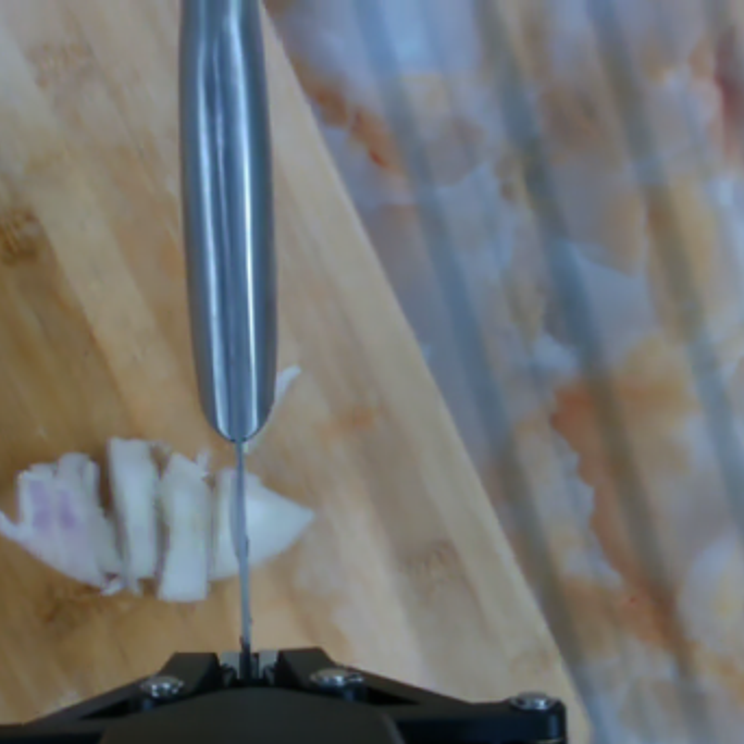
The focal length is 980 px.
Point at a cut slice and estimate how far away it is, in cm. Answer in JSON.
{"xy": [188, 503], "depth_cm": 32.2}
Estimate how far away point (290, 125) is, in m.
0.330
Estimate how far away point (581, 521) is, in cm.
37.2
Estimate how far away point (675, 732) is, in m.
0.383
